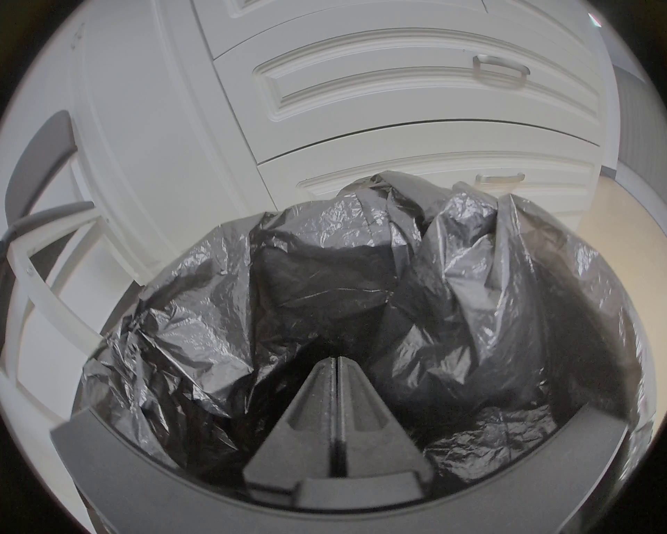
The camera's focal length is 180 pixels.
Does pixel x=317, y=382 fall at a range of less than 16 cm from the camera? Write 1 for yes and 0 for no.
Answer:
1
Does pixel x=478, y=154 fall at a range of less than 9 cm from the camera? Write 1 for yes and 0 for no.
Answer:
0
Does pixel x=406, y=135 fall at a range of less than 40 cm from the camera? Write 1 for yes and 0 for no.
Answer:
1
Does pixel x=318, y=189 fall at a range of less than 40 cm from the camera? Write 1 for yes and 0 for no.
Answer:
1
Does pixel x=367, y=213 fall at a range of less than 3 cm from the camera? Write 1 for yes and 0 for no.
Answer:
0
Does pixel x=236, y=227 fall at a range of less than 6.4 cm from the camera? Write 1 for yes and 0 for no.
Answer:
0
